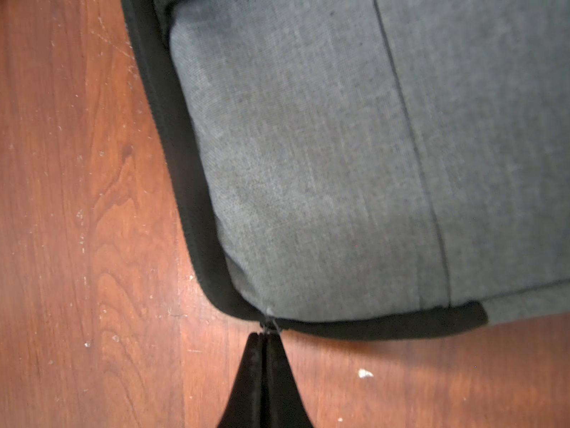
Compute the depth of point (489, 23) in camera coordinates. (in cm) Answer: 7.9 centimeters
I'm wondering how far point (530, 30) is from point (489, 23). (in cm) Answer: 1.2 centimeters
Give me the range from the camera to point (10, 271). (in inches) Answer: 6.3 inches
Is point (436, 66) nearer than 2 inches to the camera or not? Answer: No
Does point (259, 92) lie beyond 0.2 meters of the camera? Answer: No
